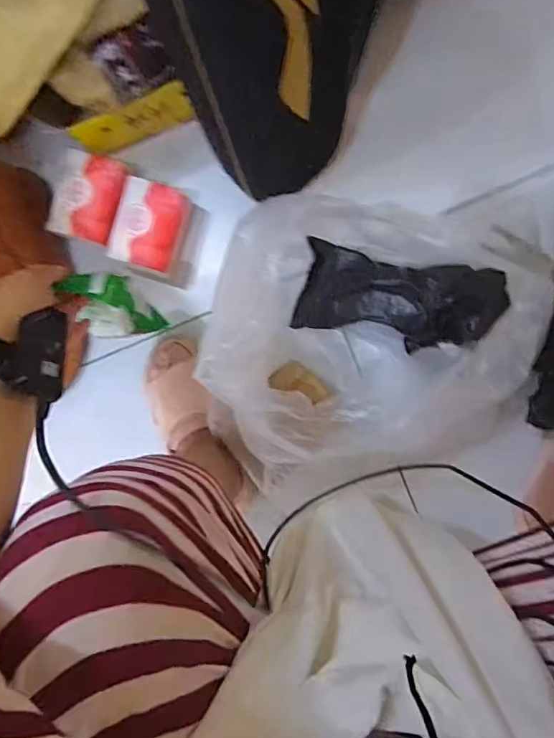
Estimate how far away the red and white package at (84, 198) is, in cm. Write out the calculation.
Edge pixels: (99, 155), (72, 238)
True span ≈ 12.4 cm
Apparent span = √((99 - 72)² + (238 - 155)²) = 87 px
Focal length ≈ 500 px
Distance = focal length × true span / apparent span = 500 × 12.4 / 87 = 71.3 cm
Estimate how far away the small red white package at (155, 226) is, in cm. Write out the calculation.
Edge pixels: (164, 184), (138, 269)
True span ≈ 12.6 cm
Apparent span = √((164 - 138)² + (269 - 184)²) = 89 px
Distance = focal length × true span / apparent span = 500 × 12.6 / 89 = 70.8 cm
